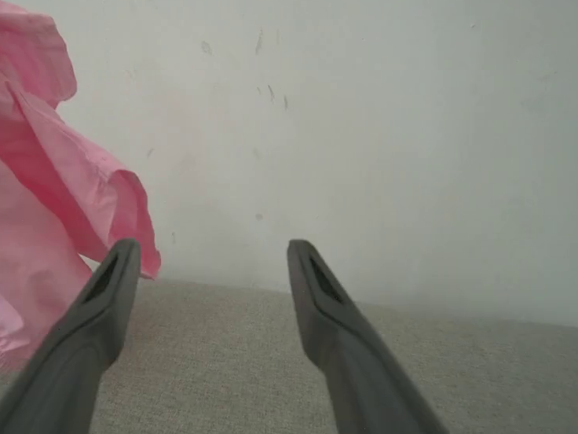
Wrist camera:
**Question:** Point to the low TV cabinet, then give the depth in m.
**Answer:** not visible

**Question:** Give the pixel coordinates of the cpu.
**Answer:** cpu not found

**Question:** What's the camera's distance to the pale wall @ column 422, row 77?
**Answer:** 0.435 metres

